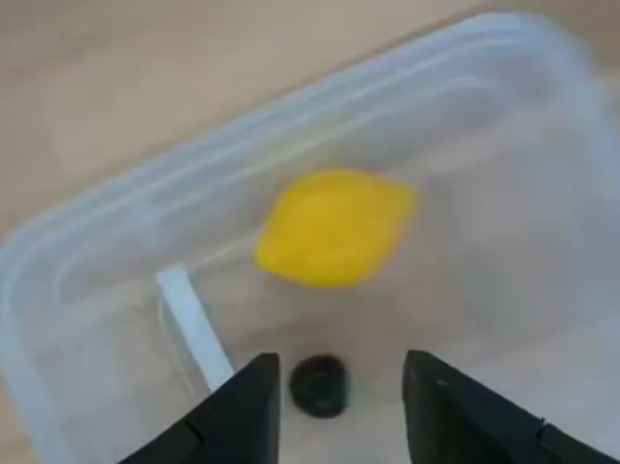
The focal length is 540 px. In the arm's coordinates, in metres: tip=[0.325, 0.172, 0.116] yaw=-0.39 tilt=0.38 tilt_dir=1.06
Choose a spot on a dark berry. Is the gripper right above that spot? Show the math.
Dark berry: at (320, 386)
Spot straight below the gripper: (291, 336)
Offset right in the image ≈ 0.011 m
Offset up in the image ≈ -0.019 m
Image right, in the arm's axes = (cos(yaw), sin(yaw)) = (cos(-0.39), sin(-0.39)) = (0.925, -0.380)
Image up, in the arm's axes = (-sin(yaw), cos(yaw)) = (0.380, 0.925)
Move = offset right · image right + offset up · image up = 0.011 · (0.925, -0.380) + (-0.019) · (0.380, 0.925) = (0.003, -0.022) m
Target = tip + move = (0.325, 0.172) + (0.003, -0.022) = (0.328, 0.150) m
Length of the move = √(0.003² + (-0.022)²) = 0.022 m
Lined up (within 0.02 m)? 0.022 ≥ 0.02, so no
